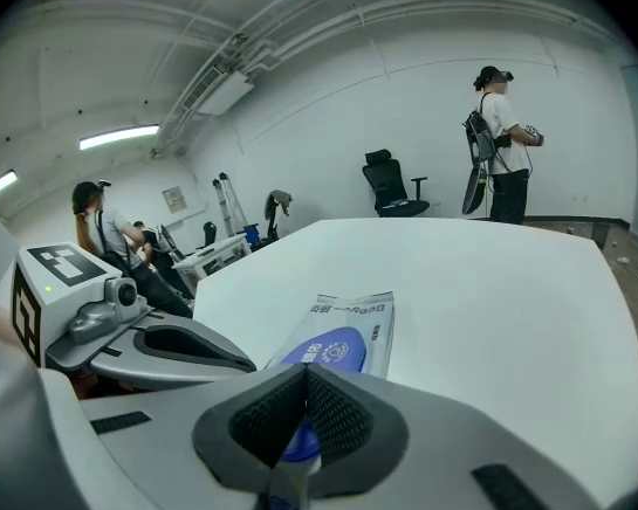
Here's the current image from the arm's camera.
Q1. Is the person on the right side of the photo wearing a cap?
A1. Yes, a dark cap.

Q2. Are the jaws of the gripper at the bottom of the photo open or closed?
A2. The gripper's jaws are partly open, with a gap between them towards the bottom.

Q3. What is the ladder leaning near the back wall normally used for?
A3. Climbing up to reach high places.

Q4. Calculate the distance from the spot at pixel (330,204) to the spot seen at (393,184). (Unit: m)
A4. 0.9 meters

